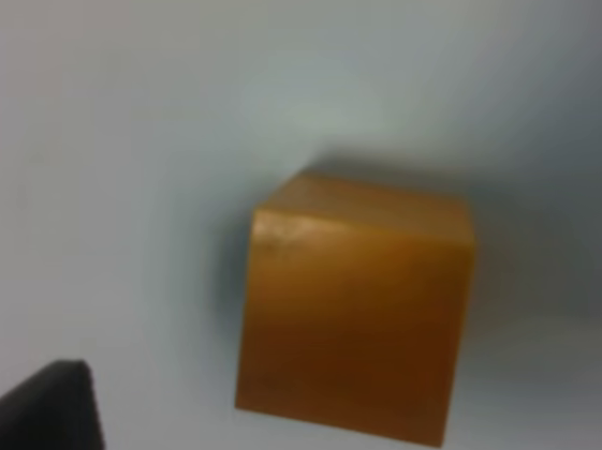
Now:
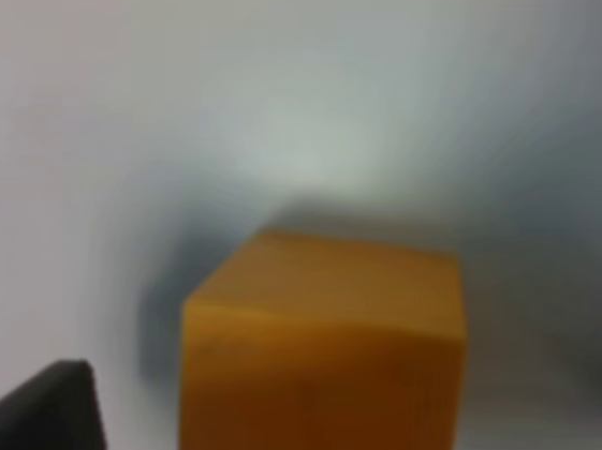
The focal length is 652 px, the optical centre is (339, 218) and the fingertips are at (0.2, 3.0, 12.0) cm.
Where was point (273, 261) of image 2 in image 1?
[312, 195]
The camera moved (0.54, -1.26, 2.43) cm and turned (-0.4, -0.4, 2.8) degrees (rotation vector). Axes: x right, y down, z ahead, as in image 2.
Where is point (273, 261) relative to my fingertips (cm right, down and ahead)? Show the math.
Match in image 1: (312, 195)
Lens distortion: small
With the camera's turn undone = (312, 195) rotated by (0.4, 0.4, -2.8) degrees = (315, 192)
Disparity in y = 192 - 261 = -69 px
Pixels from centre = 192 - 218 = -26 px
Depth = (focal length * move down - pixels from centre * move ahead) / disparity = (652 * (-1.26) - (-26) * 2.43) / (-69) = (-821.52 - (-63.18)) / (-69) = -758.34 / (-69) = 11.0 cm
Right of the camera = (x - centre x) * depth / focal length = (273 - 339) * 11.0 / 652 = -1.1 cm
Down from the camera = (y - centre y) * depth / focal length = (261 - 218) * 11.0 / 652 = 0.7 cm
Offset = (right, down, depth) - fingertips = (-1.1, 0.7, 11.0) - (0.2, 3.0, 12.0) = (-1.3, -2.3, -1.0) cm
Between the fingers? no
